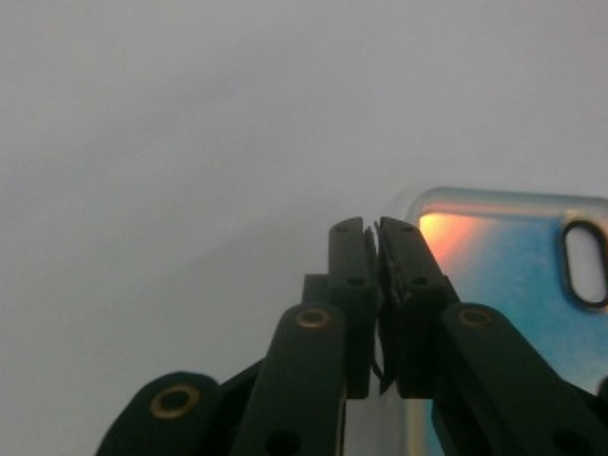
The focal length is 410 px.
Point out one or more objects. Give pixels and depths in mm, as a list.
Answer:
- blue phone case (534, 285): 126 mm

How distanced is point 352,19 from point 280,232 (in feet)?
0.313

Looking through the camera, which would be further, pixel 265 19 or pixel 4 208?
pixel 265 19

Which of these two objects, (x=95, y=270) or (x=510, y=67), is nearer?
(x=95, y=270)

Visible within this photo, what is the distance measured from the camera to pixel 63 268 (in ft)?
0.434

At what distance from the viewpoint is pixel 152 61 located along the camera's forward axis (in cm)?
16.0

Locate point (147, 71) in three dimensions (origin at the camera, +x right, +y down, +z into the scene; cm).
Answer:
(-5.8, -5.9, 15.8)

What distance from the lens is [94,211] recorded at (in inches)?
5.46

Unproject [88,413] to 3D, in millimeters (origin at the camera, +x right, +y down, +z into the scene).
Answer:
(-60, 51, 118)

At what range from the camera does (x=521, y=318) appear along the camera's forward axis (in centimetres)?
12.3

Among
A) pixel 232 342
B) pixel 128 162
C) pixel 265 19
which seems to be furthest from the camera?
pixel 265 19

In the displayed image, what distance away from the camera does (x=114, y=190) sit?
0.463 ft

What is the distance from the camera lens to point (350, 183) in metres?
0.141

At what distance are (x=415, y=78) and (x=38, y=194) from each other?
0.454 ft

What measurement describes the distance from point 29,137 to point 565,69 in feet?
0.661

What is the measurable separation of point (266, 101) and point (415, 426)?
0.117m

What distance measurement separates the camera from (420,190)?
0.456 ft

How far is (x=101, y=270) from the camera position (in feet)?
0.432
